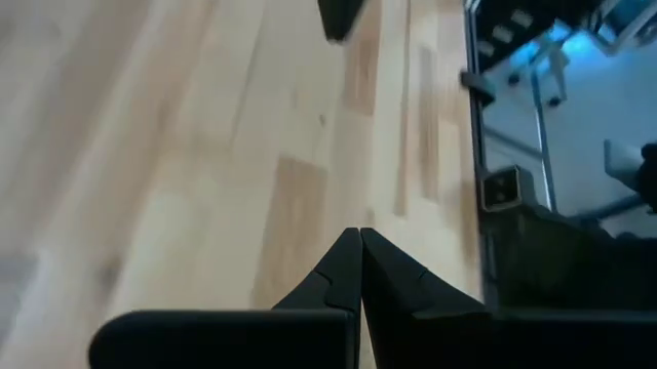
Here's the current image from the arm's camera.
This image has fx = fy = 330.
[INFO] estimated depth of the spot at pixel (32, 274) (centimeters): 20
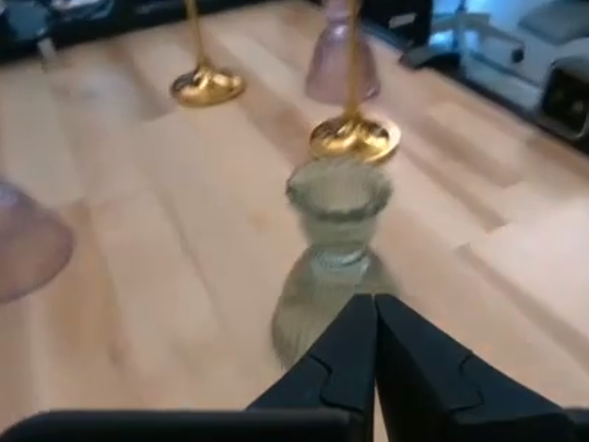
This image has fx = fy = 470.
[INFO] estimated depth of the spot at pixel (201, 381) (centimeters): 22
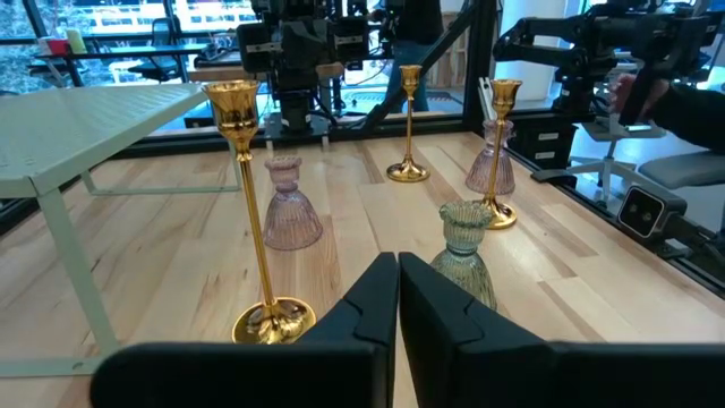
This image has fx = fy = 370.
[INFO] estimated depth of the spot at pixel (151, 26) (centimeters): 383
